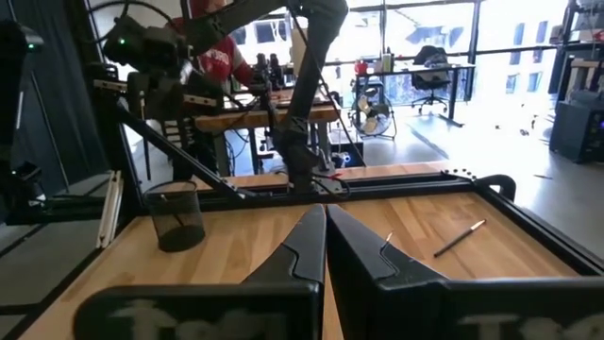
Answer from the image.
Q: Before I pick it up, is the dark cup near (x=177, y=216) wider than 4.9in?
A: No
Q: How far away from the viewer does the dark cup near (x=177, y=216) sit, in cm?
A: 51.6cm
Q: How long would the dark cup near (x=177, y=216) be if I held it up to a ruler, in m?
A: 0.123m
